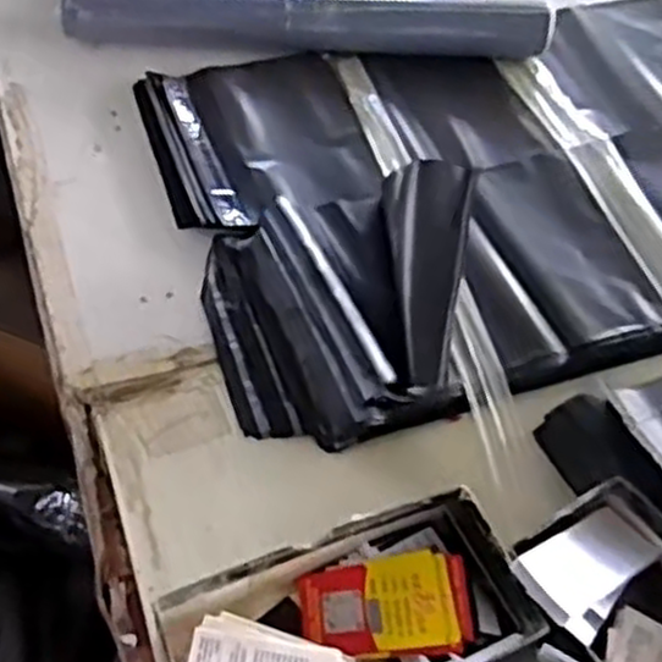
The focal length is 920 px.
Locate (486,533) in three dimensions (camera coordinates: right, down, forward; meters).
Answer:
(0.098, 0.130, 0.592)

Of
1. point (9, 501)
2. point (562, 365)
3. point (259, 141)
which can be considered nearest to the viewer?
point (562, 365)

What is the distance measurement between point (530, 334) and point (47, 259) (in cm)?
39.9

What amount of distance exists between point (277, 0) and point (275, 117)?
12.7cm

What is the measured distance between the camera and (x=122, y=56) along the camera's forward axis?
35.67 inches

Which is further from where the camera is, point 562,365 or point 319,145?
point 319,145

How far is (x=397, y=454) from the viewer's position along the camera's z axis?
67.8cm

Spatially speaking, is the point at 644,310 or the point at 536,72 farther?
the point at 536,72

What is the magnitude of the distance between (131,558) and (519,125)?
1.746ft

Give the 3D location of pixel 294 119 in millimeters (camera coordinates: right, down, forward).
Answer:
(-36, -196, 865)

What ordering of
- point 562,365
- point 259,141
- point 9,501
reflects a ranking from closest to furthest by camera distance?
point 562,365 < point 259,141 < point 9,501

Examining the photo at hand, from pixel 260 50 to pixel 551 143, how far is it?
292mm

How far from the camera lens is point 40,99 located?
0.870 m

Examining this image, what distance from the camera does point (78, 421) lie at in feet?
2.219

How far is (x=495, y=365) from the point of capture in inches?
27.60

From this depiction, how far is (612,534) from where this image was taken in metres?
0.620

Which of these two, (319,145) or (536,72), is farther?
(536,72)

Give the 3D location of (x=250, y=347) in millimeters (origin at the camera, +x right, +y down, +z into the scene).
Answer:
(-65, 14, 726)

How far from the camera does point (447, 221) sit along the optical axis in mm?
724

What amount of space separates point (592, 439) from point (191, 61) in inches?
20.65

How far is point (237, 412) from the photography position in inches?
27.01

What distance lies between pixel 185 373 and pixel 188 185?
0.193m

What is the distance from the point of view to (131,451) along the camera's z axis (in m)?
0.662
